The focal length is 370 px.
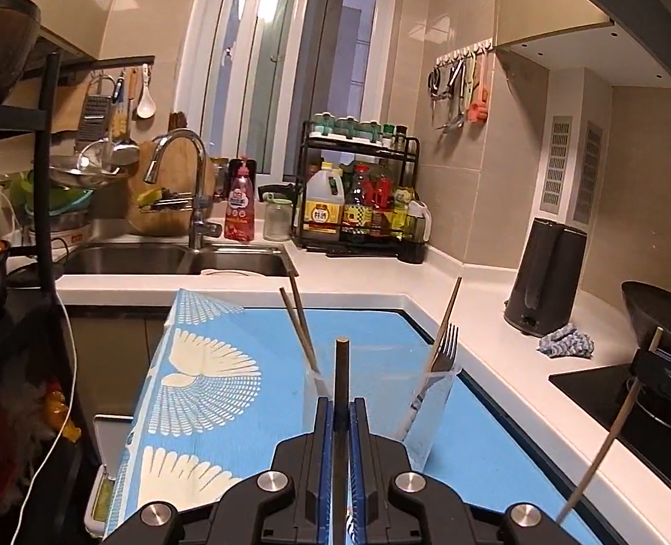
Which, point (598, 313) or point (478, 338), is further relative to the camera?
point (598, 313)

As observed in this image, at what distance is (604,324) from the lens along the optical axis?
82.5 cm

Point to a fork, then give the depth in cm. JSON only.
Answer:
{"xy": [442, 347], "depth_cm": 37.8}

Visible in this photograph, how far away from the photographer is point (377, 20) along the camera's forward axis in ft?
4.086

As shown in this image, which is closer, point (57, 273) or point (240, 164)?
point (57, 273)

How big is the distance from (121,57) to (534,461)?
1563mm

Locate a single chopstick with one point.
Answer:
[340,466]

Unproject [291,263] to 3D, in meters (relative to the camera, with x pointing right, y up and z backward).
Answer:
(-0.122, 0.026, -1.034)

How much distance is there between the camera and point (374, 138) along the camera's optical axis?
47.26 inches

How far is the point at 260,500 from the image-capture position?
0.215 feet

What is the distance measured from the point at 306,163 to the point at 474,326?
0.772 m

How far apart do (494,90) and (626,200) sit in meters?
0.485

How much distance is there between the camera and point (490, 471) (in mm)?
390

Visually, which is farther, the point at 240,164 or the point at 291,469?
the point at 240,164

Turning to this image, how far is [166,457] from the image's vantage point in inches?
13.70

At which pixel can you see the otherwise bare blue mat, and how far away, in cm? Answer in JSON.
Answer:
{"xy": [494, 454], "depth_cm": 42.0}

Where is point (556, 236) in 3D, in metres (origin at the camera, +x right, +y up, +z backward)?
(0.431, 0.081, -0.642)

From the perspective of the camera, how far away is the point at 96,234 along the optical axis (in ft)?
3.713

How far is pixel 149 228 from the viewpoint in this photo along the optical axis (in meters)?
1.144

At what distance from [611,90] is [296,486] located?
1.278 m
